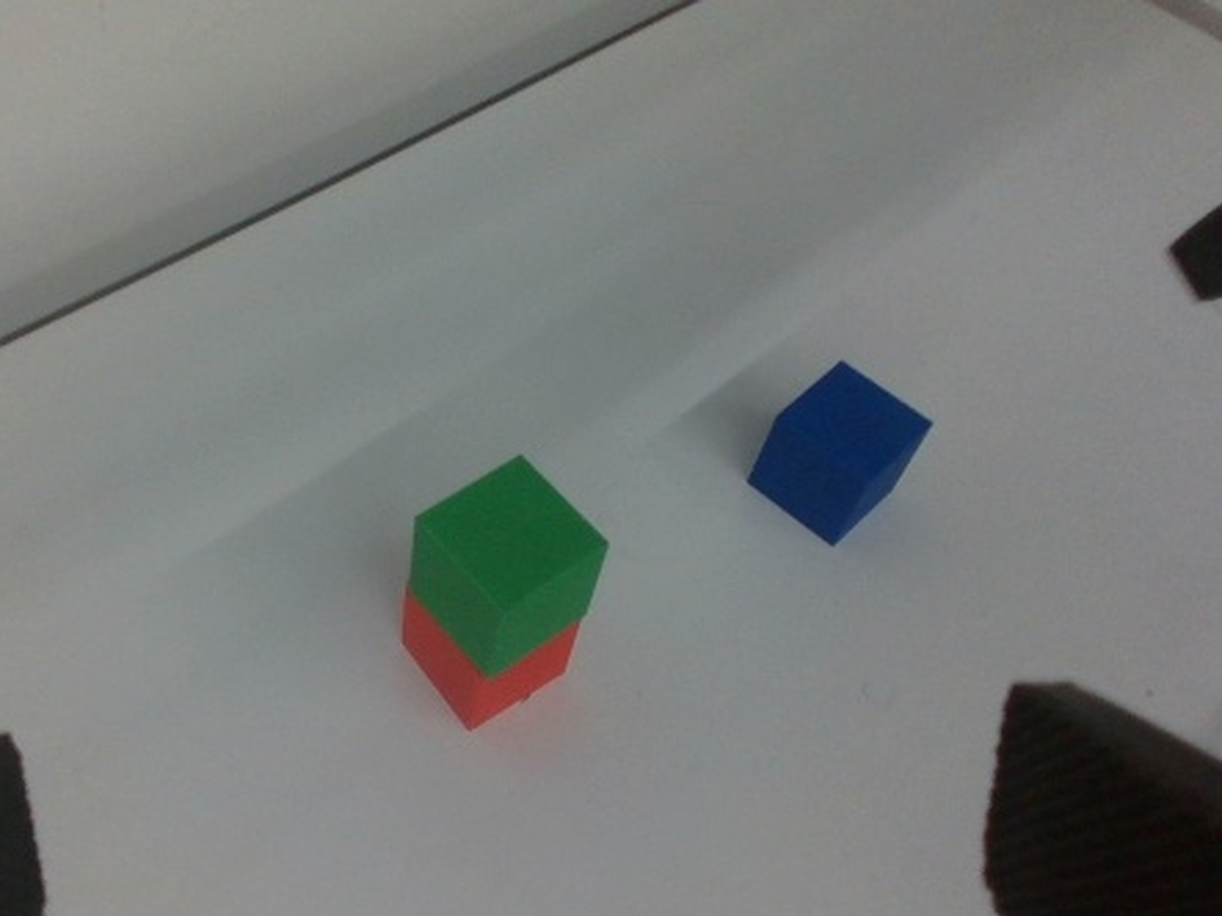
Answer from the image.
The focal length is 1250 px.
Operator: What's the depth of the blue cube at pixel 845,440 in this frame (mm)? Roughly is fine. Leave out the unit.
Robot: 541
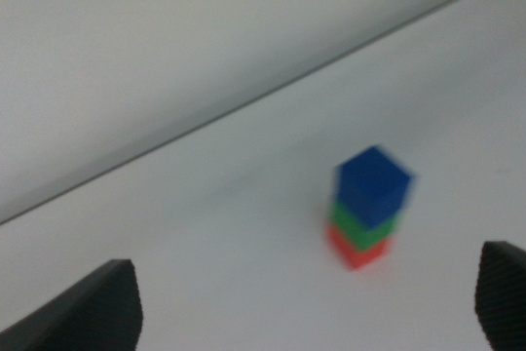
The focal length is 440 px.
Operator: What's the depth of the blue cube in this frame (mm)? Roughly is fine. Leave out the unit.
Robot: 403
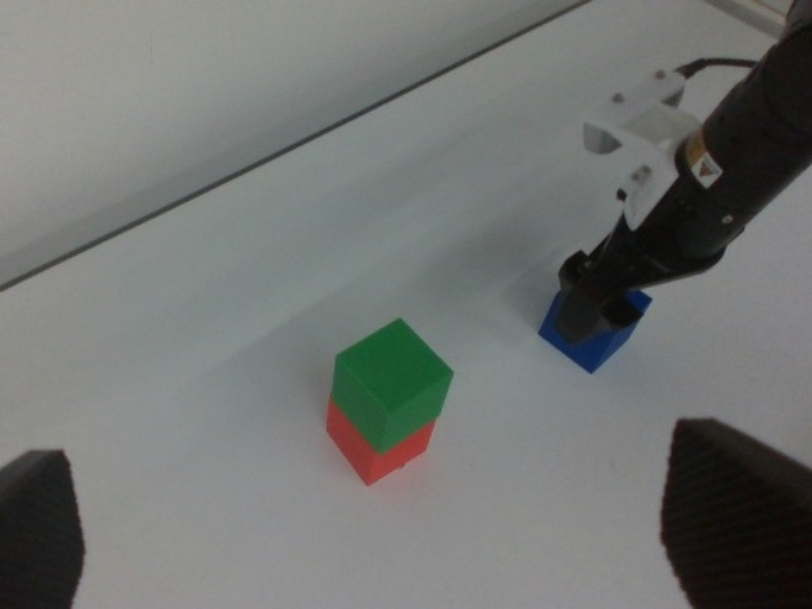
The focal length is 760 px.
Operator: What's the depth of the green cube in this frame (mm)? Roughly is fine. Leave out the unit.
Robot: 440
